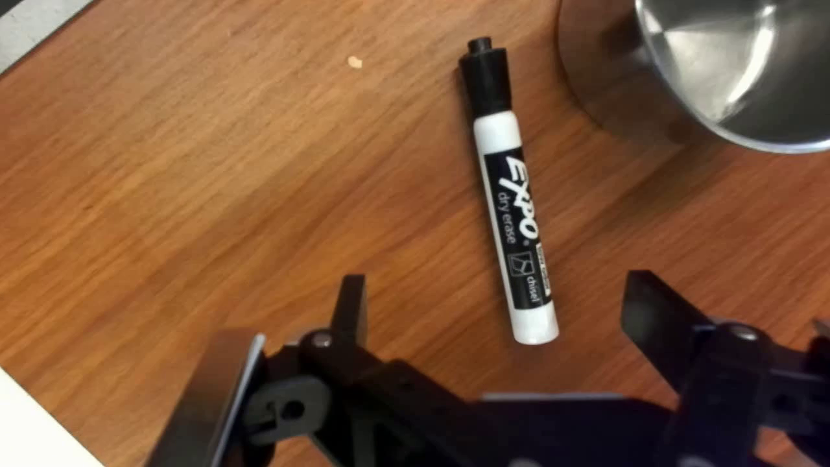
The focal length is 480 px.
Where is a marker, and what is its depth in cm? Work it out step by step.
Location: (482, 63)
Edge pixels: (479, 38), (536, 344)
Span in pixels = sqrt((536 - 479)^2 + (344 - 38)^2) = 311 px
Real span: about 11.8 cm
Depth = focal length * real span / span in pixels = 480 * 11.8 / 311 = 18.2 cm
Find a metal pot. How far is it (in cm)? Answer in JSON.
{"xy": [684, 65], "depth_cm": 18.6}
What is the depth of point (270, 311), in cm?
19.7
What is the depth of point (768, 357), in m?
0.109
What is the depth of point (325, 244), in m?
0.194
